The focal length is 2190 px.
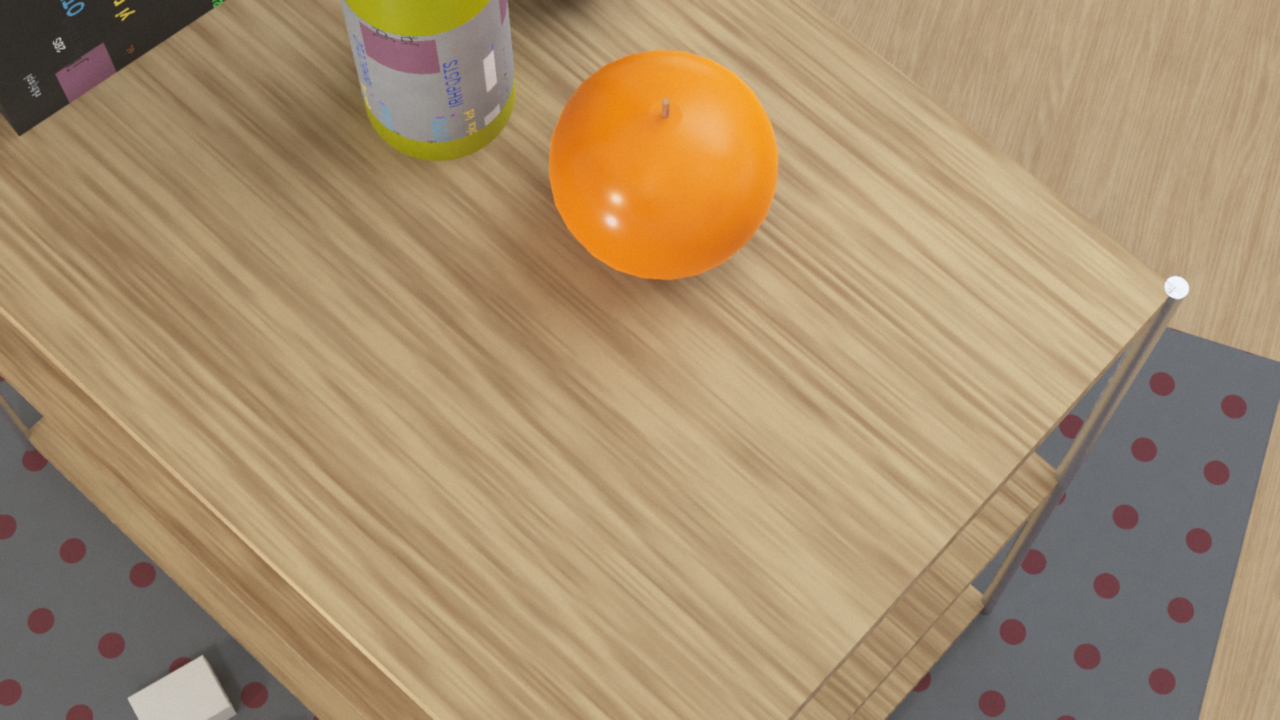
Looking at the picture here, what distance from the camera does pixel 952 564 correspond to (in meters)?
0.98

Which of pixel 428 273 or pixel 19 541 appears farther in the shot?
pixel 19 541

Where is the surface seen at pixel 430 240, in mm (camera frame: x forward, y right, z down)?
(794, -76, -43)

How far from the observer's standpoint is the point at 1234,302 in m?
2.03

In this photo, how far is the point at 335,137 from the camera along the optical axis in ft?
2.65

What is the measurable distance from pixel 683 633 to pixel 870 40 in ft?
4.77

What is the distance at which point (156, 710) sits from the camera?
116.2cm

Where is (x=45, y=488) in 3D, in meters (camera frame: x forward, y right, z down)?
(1.229, -0.334, 0.072)

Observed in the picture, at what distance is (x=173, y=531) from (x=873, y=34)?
1289mm

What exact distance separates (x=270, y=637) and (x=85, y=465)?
5.76 inches

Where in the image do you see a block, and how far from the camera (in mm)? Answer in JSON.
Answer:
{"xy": [184, 696], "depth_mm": 1165}

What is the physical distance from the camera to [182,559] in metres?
1.20

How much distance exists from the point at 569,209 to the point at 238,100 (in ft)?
0.49

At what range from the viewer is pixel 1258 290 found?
6.664ft

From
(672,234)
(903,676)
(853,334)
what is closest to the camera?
(672,234)

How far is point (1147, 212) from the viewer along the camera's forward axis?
205.9 cm

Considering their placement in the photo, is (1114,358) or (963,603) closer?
(1114,358)

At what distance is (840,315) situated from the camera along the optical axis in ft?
2.58
